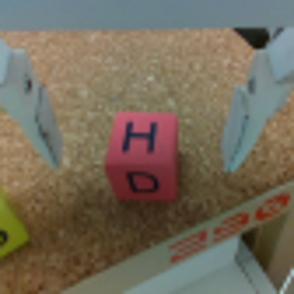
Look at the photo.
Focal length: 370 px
<question>If the yellow-green block at (12, 232) were slid sideways to the nearer side edge of the photo, which edge would it reach, left or right?</question>
<answer>left</answer>
<question>If the yellow-green block at (12, 232)'s image x-coordinate (increasing rightward) were mistakenly reported using the pink block at (141, 162)'s, would the value be too small or too large?</question>
<answer>too large</answer>
<question>With y measured upward from the image's bottom edge, is the y of the yellow-green block at (12, 232) less than the y of the pink block at (141, 162)?</question>
<answer>yes</answer>
